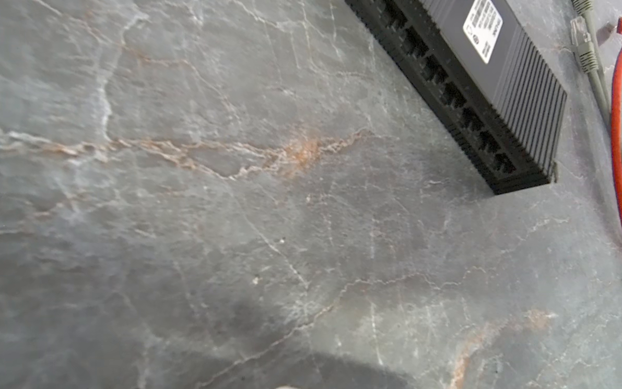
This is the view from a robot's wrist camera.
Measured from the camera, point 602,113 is 301 millimeters away.
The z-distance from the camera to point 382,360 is 129 millimeters.
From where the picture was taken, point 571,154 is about 264 millimeters away.
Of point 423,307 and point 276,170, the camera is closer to point 276,170.
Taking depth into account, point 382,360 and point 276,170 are 77 millimeters apart.
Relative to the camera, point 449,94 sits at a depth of 172 millimeters.
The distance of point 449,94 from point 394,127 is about 34 millimeters.
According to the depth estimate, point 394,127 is 161 millimeters from the camera.
